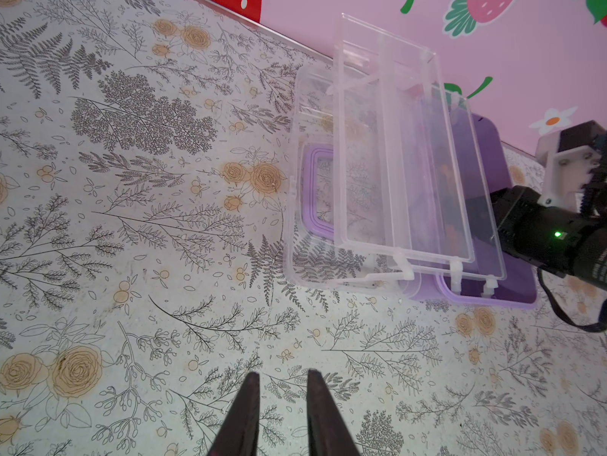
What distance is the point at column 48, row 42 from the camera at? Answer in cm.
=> 29 cm
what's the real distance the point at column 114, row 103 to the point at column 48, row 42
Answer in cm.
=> 10 cm
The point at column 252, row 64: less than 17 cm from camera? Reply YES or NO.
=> NO
